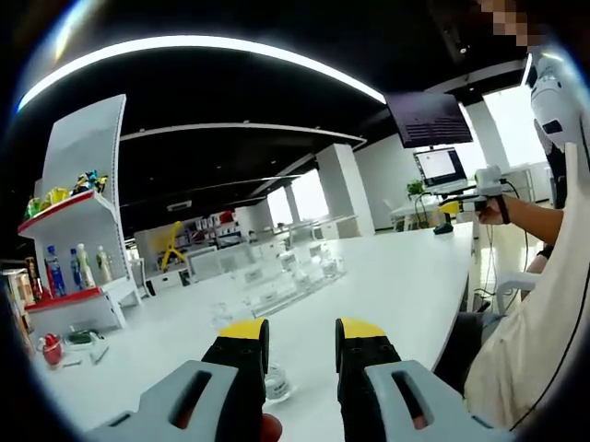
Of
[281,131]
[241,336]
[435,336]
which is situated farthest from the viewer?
[281,131]

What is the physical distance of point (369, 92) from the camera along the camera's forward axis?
2.356 m

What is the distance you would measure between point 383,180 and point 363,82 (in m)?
3.489

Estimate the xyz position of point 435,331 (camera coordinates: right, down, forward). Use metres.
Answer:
(0.200, 0.160, 0.206)

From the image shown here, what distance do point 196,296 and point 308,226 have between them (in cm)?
243.8

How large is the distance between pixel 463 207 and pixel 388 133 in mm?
5482

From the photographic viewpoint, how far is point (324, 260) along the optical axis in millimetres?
622

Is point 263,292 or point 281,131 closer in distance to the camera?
point 263,292

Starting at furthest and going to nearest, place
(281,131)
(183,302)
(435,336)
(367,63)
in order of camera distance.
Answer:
(281,131)
(367,63)
(183,302)
(435,336)

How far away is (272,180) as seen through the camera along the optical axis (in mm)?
5890

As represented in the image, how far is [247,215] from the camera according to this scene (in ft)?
19.383

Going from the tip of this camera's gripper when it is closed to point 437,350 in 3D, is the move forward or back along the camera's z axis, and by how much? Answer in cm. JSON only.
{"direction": "forward", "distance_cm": 4.5}

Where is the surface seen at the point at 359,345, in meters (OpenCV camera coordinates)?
(0.027, 0.056, 0.075)

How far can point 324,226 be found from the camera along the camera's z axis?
3458mm

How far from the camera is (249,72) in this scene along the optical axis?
1937 millimetres

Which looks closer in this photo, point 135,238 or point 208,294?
point 208,294

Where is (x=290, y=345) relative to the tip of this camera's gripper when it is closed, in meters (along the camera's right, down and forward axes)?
(-0.016, 0.167, 0.176)

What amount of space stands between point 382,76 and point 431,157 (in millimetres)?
2630

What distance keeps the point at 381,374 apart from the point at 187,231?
20.034 feet

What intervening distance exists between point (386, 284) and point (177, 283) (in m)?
2.416

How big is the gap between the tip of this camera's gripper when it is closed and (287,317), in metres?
0.344

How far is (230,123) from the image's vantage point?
103.92 inches

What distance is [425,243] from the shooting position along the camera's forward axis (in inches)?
25.20

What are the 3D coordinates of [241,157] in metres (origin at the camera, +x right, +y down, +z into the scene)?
(-1.397, -1.584, 4.248)

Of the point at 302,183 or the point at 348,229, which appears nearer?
the point at 348,229

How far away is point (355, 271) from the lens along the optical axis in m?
0.617

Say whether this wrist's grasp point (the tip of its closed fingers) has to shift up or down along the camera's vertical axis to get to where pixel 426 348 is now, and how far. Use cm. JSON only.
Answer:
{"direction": "down", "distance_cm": 11.9}
